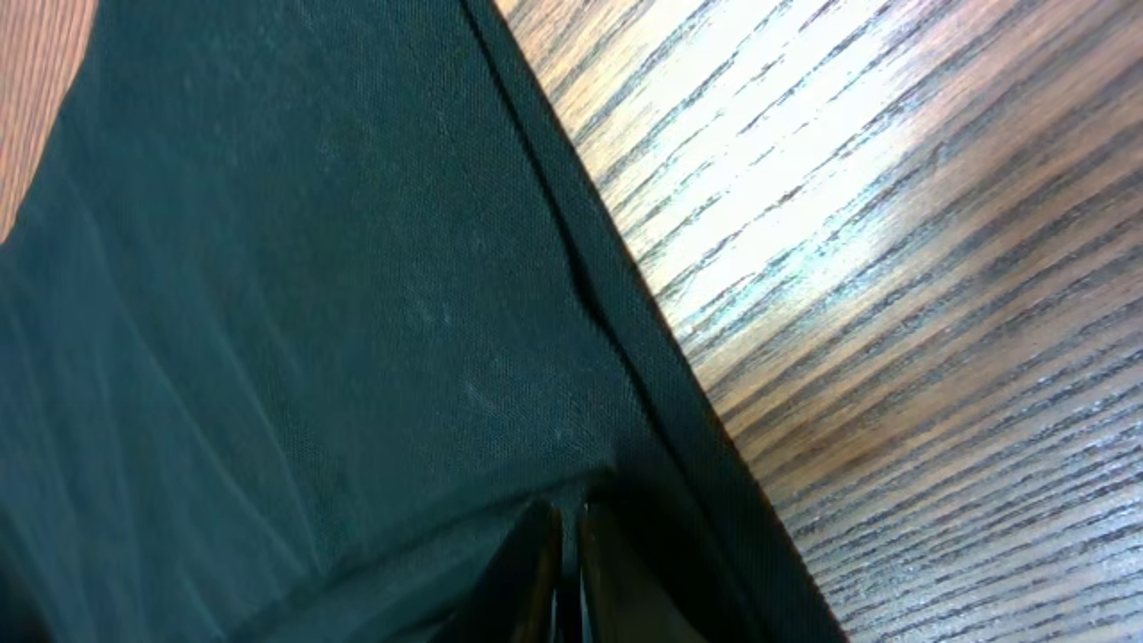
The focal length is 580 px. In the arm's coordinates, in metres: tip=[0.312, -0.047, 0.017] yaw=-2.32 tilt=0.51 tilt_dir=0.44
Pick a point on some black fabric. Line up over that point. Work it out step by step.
Black fabric: at (340, 350)
Where the gripper would land: (623, 467)
Error right in the image ~ -0.082 m
Error up in the image ~ 0.011 m
Image right, in the arm's axes = (cos(yaw), sin(yaw)) = (cos(-2.32), sin(-2.32)) = (-0.681, -0.732)
Image up, in the arm's axes = (-sin(yaw), cos(yaw)) = (0.732, -0.681)
Move = error right * image right + error up * image up = -0.082 * (-0.681, -0.732) + 0.011 * (0.732, -0.681) = (0.064, 0.053) m
Goal = tip + move = (0.312, -0.047) + (0.064, 0.053) = (0.376, 0.006) m
Distance to move = sqrt(0.064**2 + 0.053**2) = 0.083 m
Lined up already (within 0.02 m)? 0.083 >= 0.02, so no
